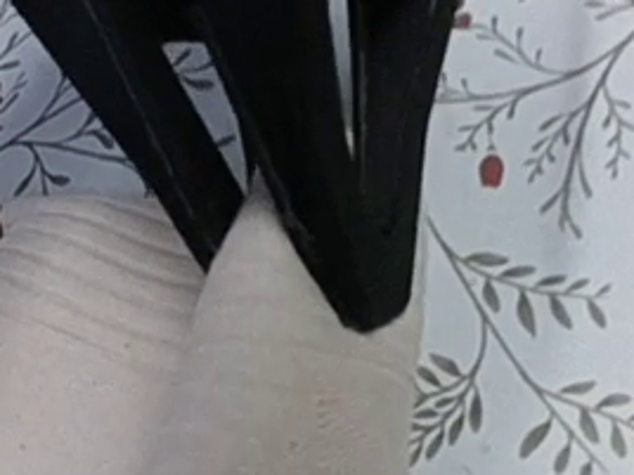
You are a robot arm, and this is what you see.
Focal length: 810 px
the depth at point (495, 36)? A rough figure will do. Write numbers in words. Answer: Seven inches
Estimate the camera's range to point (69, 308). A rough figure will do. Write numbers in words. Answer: Six inches
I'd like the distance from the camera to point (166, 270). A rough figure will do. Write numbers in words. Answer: Seven inches
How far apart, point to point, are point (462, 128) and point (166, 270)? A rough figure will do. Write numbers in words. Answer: Three inches
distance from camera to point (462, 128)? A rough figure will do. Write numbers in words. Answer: Seven inches
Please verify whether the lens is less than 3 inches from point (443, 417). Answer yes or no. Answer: No
